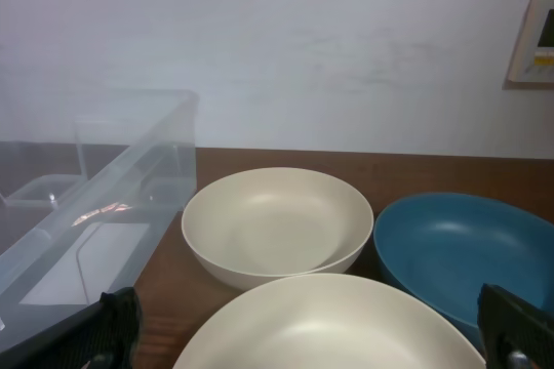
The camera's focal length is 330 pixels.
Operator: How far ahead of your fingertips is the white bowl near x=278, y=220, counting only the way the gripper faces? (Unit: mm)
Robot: 295 millimeters
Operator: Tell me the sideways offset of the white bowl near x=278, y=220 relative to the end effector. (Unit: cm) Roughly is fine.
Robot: 3 centimeters left
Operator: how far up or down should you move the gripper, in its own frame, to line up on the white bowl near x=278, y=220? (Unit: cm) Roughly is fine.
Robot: 15 centimeters down
